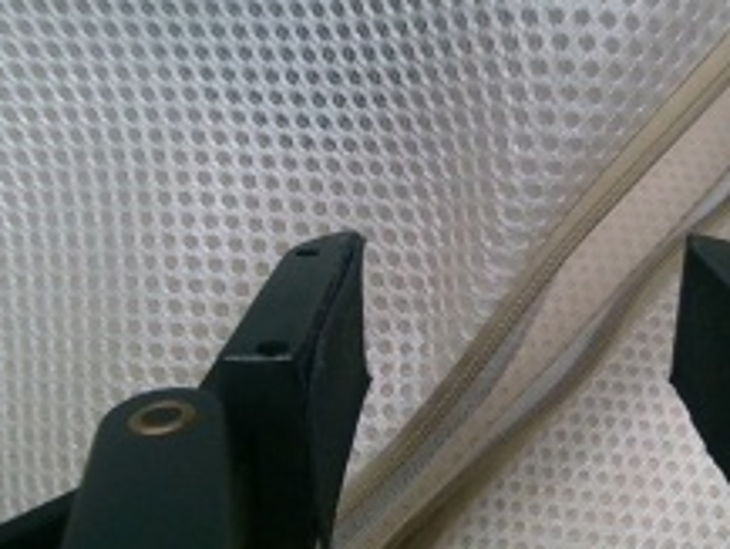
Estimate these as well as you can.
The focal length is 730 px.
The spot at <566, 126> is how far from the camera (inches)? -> approximately 5.9 in
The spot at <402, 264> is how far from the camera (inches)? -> approximately 6.6 in
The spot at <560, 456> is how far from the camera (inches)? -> approximately 6.1 in
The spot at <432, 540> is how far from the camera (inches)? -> approximately 5.9 in
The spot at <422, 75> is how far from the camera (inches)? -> approximately 6.4 in
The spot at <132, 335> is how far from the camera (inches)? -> approximately 6.6 in
